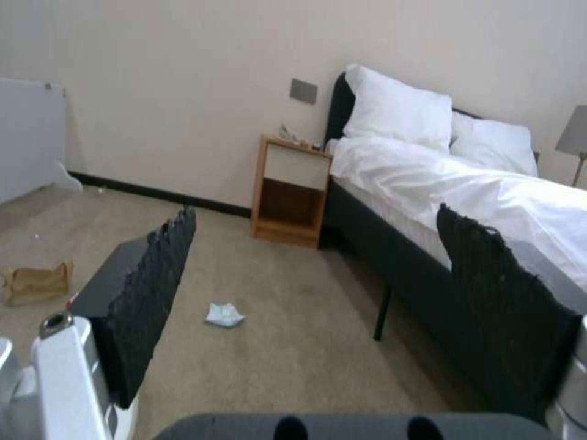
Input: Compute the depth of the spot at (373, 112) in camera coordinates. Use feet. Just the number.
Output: 5.9
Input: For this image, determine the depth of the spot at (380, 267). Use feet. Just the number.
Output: 3.9
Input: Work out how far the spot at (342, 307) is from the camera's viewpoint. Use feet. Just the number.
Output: 4.2
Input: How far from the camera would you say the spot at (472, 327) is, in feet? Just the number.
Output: 2.4
